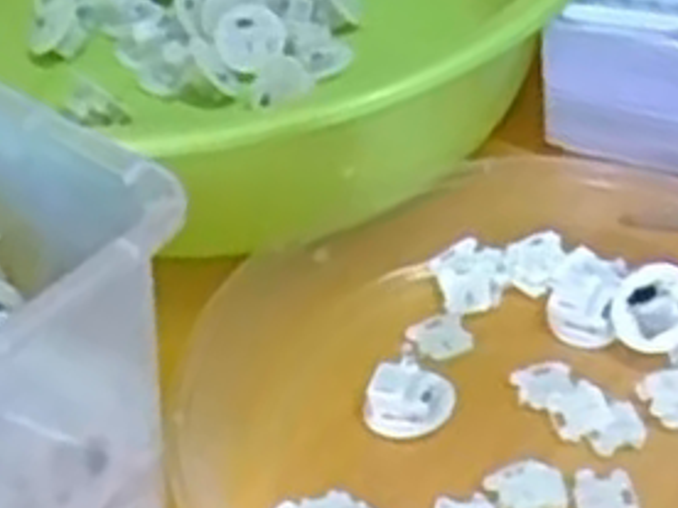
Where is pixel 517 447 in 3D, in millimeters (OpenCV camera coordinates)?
(63, 68, 524)

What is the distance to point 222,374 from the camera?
1.750 ft

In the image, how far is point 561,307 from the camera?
0.552 m

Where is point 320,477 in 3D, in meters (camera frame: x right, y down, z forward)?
(-0.006, 0.078, 0.522)

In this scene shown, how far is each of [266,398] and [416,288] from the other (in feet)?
0.266

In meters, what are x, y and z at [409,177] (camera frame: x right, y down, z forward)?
(0.028, -0.030, 0.594)

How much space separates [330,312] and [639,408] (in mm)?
125

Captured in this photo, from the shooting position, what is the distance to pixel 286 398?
1.769 ft

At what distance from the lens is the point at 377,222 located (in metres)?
0.606

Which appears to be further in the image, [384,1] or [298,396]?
[384,1]

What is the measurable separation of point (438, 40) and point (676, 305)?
259mm

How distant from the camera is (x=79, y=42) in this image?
720 mm

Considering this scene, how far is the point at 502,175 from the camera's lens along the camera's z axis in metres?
0.581

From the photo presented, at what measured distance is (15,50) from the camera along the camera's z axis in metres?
0.727

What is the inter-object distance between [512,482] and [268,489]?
8.3cm

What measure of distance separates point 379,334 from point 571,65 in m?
0.134

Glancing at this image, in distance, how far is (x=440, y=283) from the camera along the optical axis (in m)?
0.579

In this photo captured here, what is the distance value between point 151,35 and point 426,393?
0.864 feet

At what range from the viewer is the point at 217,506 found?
0.497 metres
